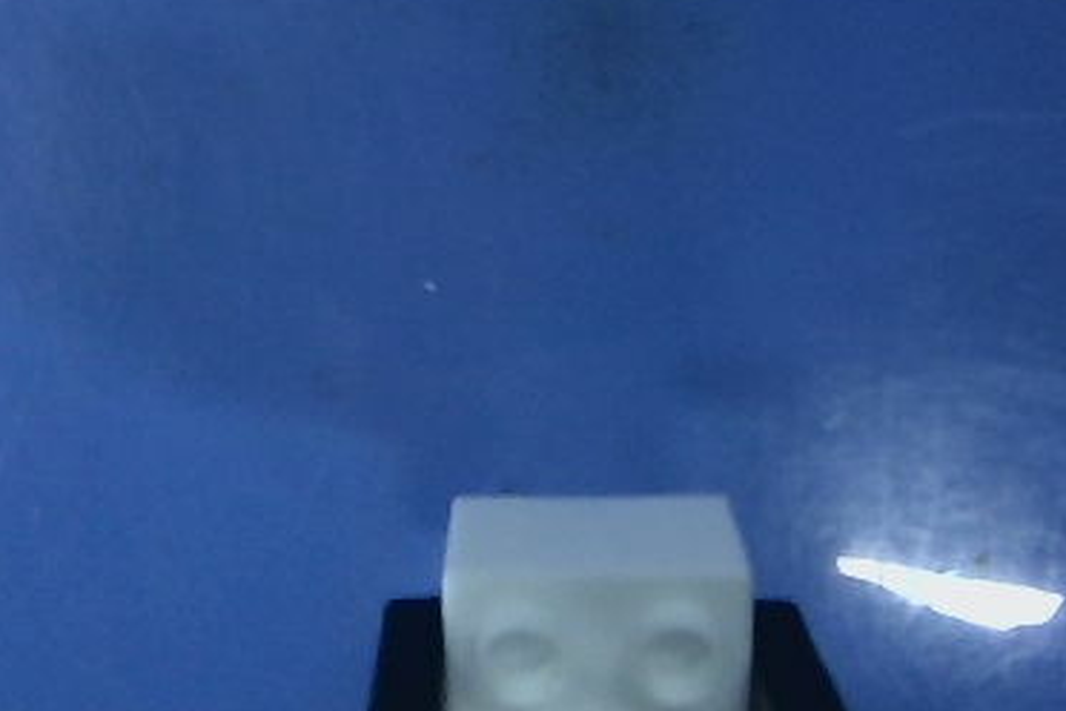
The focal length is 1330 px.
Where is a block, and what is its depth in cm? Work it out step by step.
Location: (597, 614)
Edges: (444, 668), (748, 673)
Size in the image = sqrt((748 - 444)**2 + (673 - 668)**2) = 304 px
True size ~ 3.0 cm
Depth = focal length * true size / size in the image = 1330 * 3.0 / 304 = 13.1 cm
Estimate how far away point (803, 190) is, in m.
0.178
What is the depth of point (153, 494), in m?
0.190
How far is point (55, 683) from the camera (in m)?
0.194
